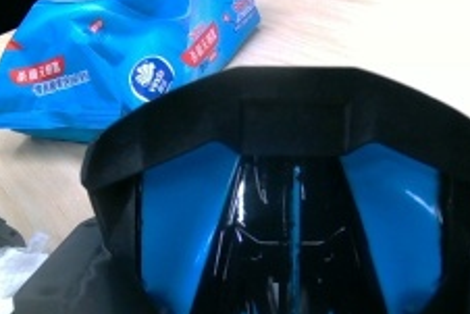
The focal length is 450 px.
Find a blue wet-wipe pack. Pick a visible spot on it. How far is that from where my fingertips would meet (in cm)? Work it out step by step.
Where the fingertips would meet: pixel (274, 238), depth ≈ 11.2 cm
Blue wet-wipe pack: pixel (129, 30), depth ≈ 29.5 cm
Forward = object depth - fingertip depth = 29.5 - 11.2 = 18.3 cm
Right of the fingertips ≈ -8.0 cm
Down from the fingertips ≈ -12.5 cm
Straight-line distance = √(forward² + right² + down²) = √(18.3² + (-8.0)² + (-12.5)²) = 23.6 cm
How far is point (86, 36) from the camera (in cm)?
27.2
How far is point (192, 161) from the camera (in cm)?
7.0
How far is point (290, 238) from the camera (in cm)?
7.5
